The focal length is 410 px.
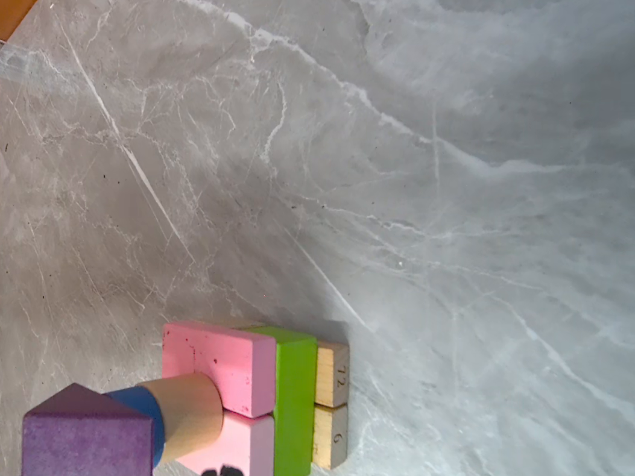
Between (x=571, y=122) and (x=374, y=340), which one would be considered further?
(x=374, y=340)

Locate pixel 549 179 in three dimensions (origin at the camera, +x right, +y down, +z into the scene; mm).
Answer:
(77, -18, 165)

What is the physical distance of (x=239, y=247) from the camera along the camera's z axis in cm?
24.3

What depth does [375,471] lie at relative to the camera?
7.43 inches

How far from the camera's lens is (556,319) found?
6.31 inches

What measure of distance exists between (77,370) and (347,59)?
0.350m

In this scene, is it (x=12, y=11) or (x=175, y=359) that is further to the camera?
(x=12, y=11)

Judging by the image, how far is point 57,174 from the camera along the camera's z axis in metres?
0.402

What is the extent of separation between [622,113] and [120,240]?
31.0 cm

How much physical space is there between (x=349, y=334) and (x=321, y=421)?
40mm

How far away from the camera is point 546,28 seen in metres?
0.169

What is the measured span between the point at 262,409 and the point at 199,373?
31 mm

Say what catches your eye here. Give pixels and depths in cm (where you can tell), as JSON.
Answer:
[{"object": "blue cylinder", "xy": [147, 408]}, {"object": "purple peaked block", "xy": [88, 459], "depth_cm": 11.0}, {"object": "tan cylinder", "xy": [187, 417], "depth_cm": 14.6}, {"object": "lime-green bar", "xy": [295, 402], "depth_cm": 17.7}]

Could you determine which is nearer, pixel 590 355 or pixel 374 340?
pixel 590 355

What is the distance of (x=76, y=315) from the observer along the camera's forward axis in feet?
1.174

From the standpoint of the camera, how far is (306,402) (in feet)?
0.602

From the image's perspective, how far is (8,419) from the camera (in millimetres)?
459

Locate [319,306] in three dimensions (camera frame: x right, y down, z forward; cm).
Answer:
(-0.1, 3.3, 21.0)
